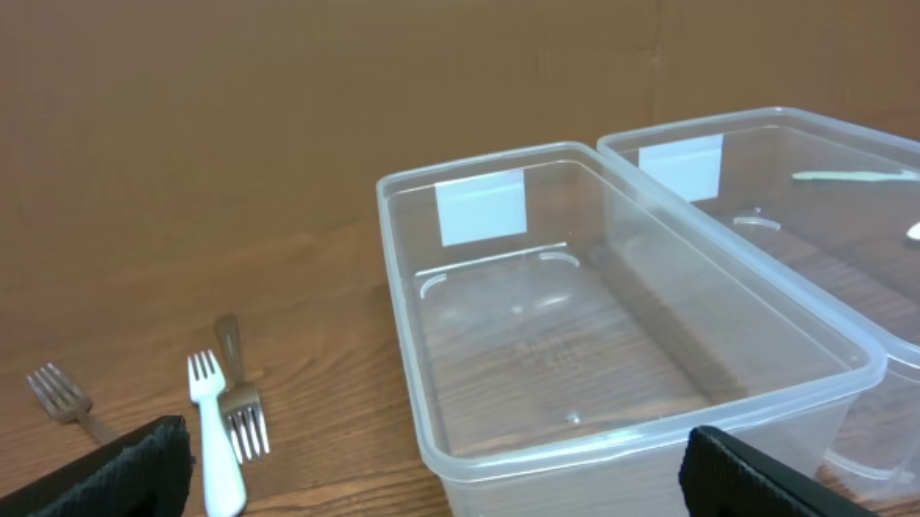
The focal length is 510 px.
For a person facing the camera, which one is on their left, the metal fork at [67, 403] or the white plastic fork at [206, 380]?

the white plastic fork

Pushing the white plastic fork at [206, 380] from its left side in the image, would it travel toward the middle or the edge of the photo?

the middle

